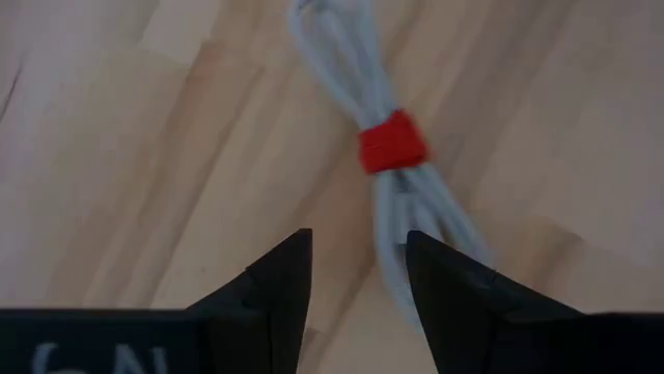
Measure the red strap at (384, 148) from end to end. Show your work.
Physical size ~ 2.1 cm
Edge pixels: (361, 160), (419, 131)
Size in the image = sqrt((419 - 361)**2 + (160 - 131)**2) = 65 px
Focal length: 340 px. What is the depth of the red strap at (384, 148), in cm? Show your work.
Depth = focal length * physical size / size in the image = 340 * 2.1 / 65 = 11.0 cm
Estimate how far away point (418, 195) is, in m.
0.118
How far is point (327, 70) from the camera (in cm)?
11.9
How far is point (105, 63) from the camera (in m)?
0.127
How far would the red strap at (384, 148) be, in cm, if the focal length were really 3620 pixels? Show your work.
Depth = focal length * physical size / size in the image = 3620 * 2.1 / 65 = 117.0 cm
